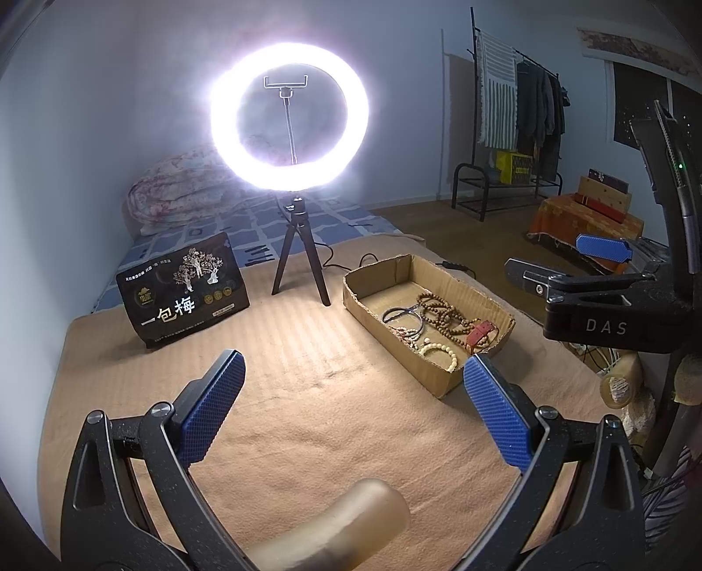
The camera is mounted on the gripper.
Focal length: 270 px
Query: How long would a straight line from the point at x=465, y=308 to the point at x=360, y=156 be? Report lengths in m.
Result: 1.62
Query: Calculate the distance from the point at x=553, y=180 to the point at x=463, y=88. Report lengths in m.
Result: 1.20
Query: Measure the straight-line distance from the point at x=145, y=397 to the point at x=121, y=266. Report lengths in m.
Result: 0.72
